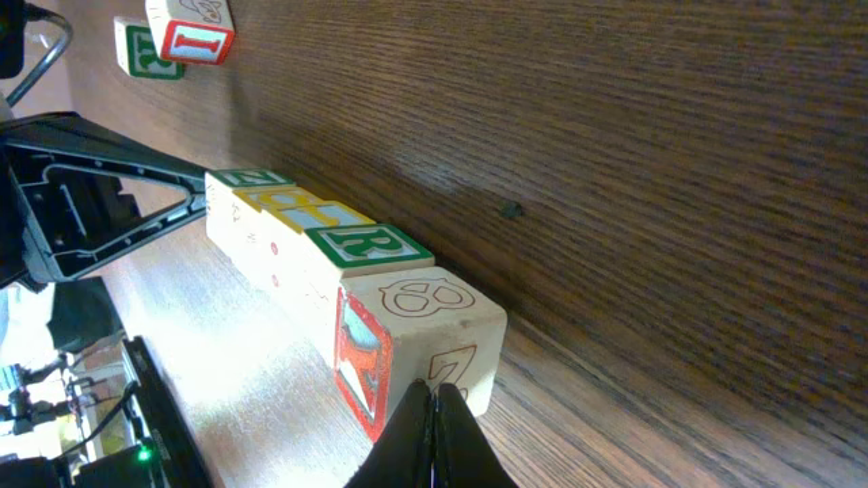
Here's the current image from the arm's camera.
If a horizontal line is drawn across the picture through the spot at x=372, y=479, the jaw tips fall above it.
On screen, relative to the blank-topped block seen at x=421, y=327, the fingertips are lower.
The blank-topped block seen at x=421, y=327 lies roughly 1.7 cm from the fingertips.
